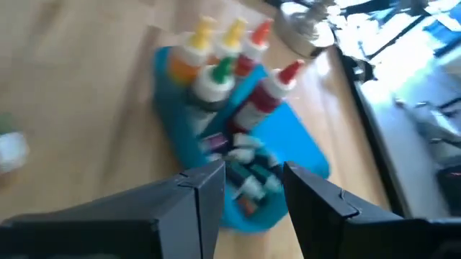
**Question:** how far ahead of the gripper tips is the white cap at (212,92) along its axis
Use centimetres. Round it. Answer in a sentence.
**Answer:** Depth-wise, along the approach, the white cap at (212,92) lies in front of the fingers by 9 centimetres.

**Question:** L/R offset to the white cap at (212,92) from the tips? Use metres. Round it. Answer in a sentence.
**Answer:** The off-center distance of the white cap at (212,92) from the gripper centerline is 0.03 metres left.

